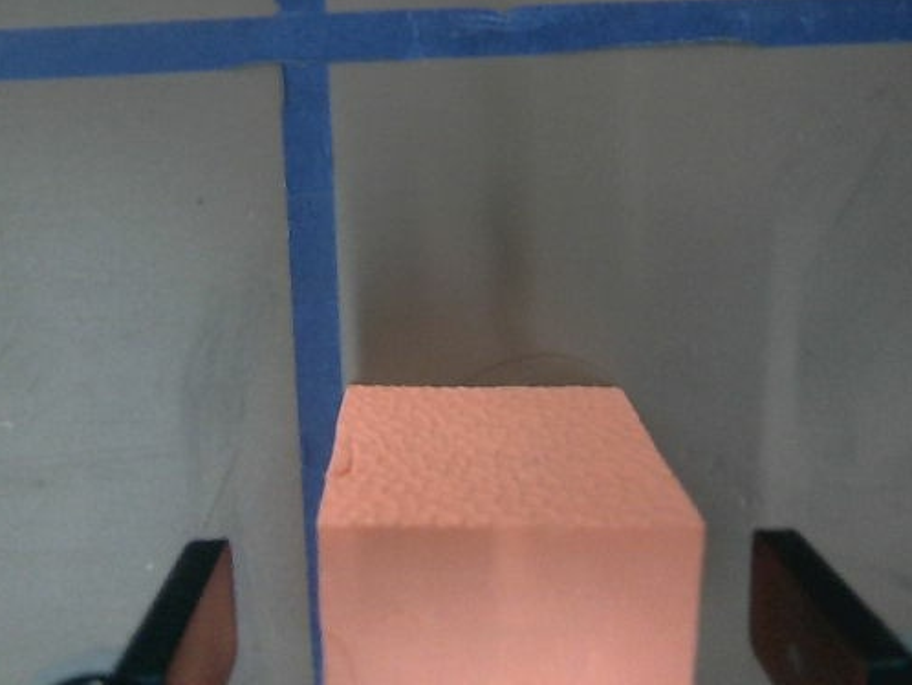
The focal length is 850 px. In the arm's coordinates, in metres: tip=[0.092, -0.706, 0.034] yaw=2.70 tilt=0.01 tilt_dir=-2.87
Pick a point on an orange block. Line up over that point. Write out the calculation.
Orange block: pixel (500, 537)
Spot straight below the gripper: (486, 554)
Gap right in the image ≈ 0.000 m
Gap up in the image ≈ 0.018 m
Image right, in the arm's axes = (cos(yaw), sin(yaw)) = (cos(2.70), sin(2.70)) = (-0.904, 0.427)
Image up, in the arm's axes = (-sin(yaw), cos(yaw)) = (-0.427, -0.904)
Move = gap right × image right + gap up × image up = 0.000 × (-0.904, 0.427) + 0.018 × (-0.427, -0.904) = (-0.008, -0.016) m
Goal = tip + move = (0.092, -0.706) + (-0.008, -0.016) = (0.084, -0.722) m
Distance to move = √((-0.008)² + (-0.016)²) = 0.018 m
Lined up already (within 0.02 m)? 0.018 < 0.02, so yes
